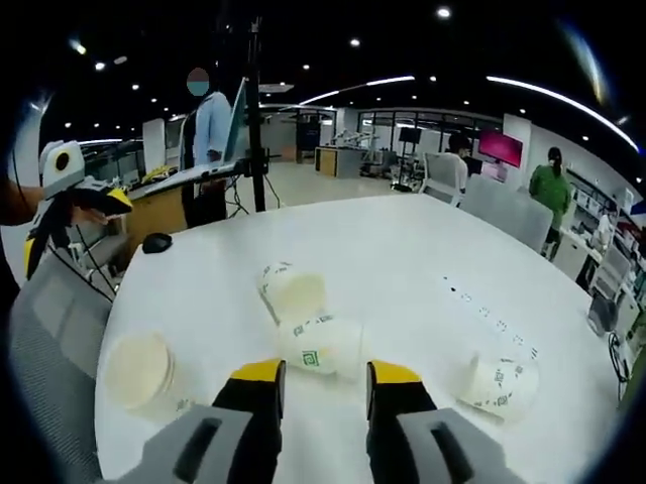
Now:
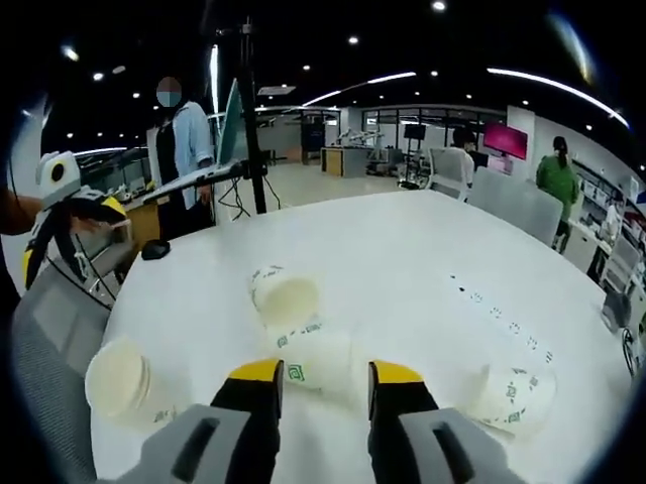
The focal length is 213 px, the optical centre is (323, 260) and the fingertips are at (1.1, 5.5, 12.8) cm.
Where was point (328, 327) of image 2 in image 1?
[339, 318]
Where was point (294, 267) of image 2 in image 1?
[300, 264]
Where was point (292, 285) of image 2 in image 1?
[303, 281]
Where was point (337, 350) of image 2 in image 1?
[350, 338]
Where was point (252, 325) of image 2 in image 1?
[263, 319]
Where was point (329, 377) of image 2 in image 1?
[343, 364]
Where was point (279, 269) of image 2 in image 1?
[288, 266]
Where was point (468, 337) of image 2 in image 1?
[459, 332]
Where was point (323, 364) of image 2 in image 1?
[337, 351]
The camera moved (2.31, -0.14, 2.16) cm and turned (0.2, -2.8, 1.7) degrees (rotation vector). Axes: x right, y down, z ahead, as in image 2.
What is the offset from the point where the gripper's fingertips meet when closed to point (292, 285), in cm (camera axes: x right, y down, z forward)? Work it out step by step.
Match in image 1: (303, 281)
Lens distortion: small
With the camera's turn undone = (303, 281) rotated by (-0.2, 2.8, -1.7) degrees = (314, 282)
Shift in x = 314 - 292 = 22 px
Pixels from centre = 314 - 323 = -9 px
Depth = (focal length * move right - pixels from centre * move ahead) / shift = (213 * 2.31 - (-9) * 2.16) / 22 = (492.03 - (-19.44)) / 22 = 511.47 / 22 = 23.2 cm
Right of the camera = (x - centre x) * depth / focal length = (292 - 323) * 23.2 / 213 = -3.4 cm
Down from the camera = (y - centre y) * depth / focal length = (285 - 260) * 23.2 / 213 = 2.7 cm
Offset = (right, down, depth) - fingertips = (-3.4, 2.7, 23.2) - (1.1, 5.5, 12.8) = (-4.5, -2.8, 10.4) cm
Is that point where the fingertips would close? no
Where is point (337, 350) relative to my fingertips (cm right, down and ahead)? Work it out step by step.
Match in image 1: (350, 338)
Lens distortion: small
With the camera's turn undone = (350, 338) rotated by (-0.2, 2.8, -1.7) degrees = (363, 338)
Shift in x = 363 - 337 = 26 px
Pixels from centre = 363 - 323 = 40 px
Depth = (focal length * move right - pixels from centre * move ahead) / shift = (213 * 2.31 - 40 * 2.16) / 26 = (492.03 - 86.4) / 26 = 405.63 / 26 = 15.6 cm
Right of the camera: about 1.1 cm
Down from the camera: about 7.1 cm
Offset = (right, down, depth) - fingertips = (1.1, 7.1, 15.6) - (1.1, 5.5, 12.8) = (0.0, 1.6, 2.8) cm
Is that point where the fingertips would close? no
